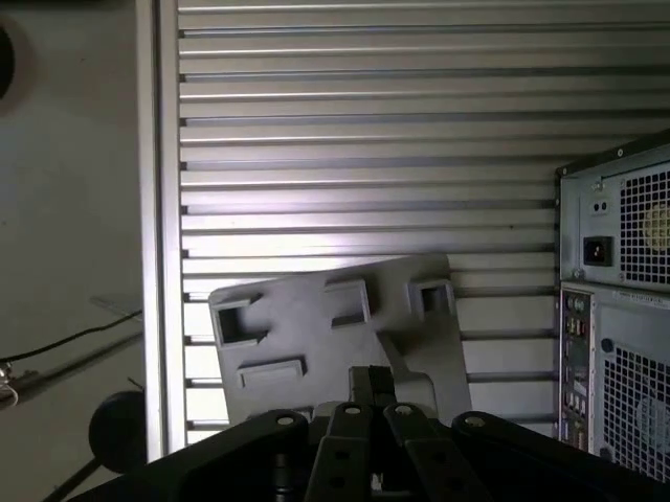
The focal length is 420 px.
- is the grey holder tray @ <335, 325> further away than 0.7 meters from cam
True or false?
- false
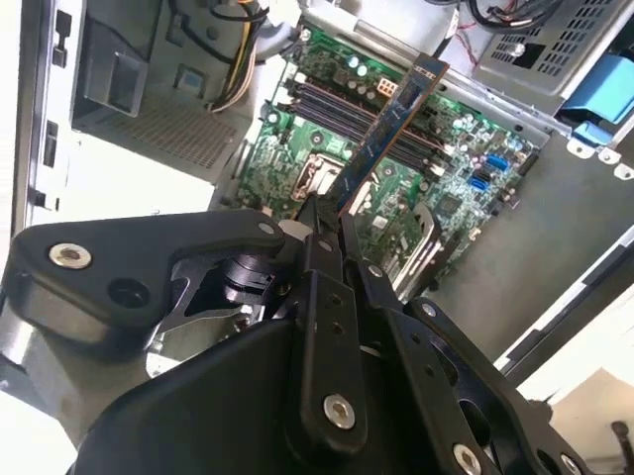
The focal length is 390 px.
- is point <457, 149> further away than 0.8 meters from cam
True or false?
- false
